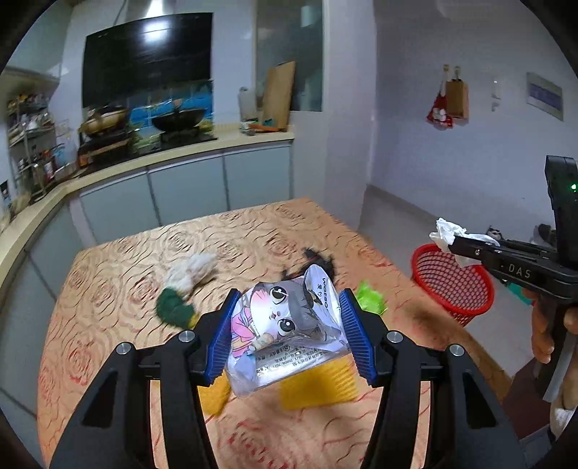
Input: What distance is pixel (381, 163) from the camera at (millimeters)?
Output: 2214 millimeters
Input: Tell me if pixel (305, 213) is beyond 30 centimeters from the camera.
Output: yes
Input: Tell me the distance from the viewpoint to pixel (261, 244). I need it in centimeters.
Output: 42.2 centimeters
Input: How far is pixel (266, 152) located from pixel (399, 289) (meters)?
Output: 0.965 meters
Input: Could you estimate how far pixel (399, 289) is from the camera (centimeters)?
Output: 32.0 centimeters
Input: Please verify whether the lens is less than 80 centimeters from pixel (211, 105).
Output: no
